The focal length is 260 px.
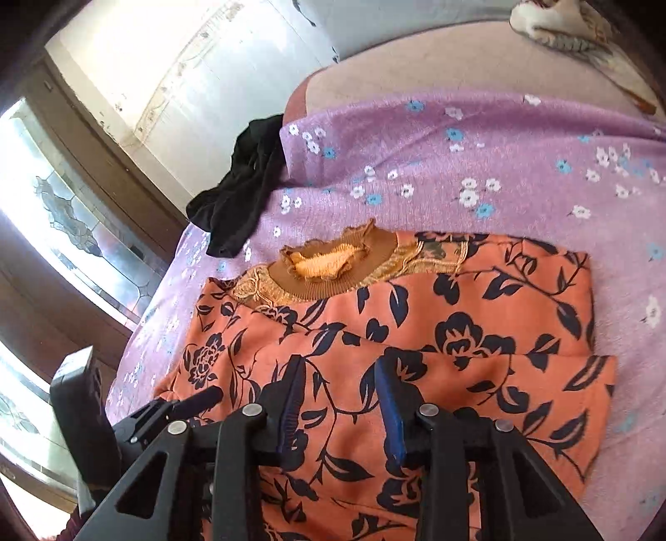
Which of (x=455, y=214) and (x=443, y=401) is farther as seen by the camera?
(x=455, y=214)

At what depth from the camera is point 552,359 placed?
0.108m

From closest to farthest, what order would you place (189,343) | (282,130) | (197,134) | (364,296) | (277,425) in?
(277,425) → (364,296) → (189,343) → (282,130) → (197,134)

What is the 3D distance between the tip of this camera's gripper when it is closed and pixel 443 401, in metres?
0.066

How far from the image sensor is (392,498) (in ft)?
0.355

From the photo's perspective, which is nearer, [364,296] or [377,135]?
[364,296]

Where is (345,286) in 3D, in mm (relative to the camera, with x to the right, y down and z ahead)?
(7, -6, 245)

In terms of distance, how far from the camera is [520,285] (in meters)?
0.146

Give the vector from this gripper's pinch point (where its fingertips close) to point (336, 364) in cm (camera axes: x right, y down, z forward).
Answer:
(-0.2, 1.2, 3.9)

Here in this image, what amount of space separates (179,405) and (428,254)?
261 mm

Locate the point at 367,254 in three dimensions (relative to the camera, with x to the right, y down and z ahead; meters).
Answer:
(0.030, -0.038, 0.251)

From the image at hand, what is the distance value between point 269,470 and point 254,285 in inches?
8.58

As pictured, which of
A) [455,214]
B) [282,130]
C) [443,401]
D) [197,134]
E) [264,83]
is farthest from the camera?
[264,83]

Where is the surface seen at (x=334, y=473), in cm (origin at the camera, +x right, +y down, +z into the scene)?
(-0.2, 10.9, 12.6)

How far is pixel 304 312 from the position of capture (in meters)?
0.253

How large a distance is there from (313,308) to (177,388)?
215 millimetres

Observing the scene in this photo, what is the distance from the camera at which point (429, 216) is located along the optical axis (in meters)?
0.257

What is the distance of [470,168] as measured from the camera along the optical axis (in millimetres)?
256

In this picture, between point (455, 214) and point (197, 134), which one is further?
point (197, 134)

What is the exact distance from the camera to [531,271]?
0.144m

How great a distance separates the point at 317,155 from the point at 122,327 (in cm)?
101.5

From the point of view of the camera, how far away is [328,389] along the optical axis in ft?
0.534

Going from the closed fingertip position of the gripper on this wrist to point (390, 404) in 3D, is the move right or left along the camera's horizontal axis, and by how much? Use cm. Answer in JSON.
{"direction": "right", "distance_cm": 1.8}

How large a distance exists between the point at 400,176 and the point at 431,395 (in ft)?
0.936

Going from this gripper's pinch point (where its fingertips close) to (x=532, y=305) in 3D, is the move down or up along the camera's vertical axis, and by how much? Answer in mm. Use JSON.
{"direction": "up", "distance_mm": 28}

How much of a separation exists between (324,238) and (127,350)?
661 mm

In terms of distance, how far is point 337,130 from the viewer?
35.2cm
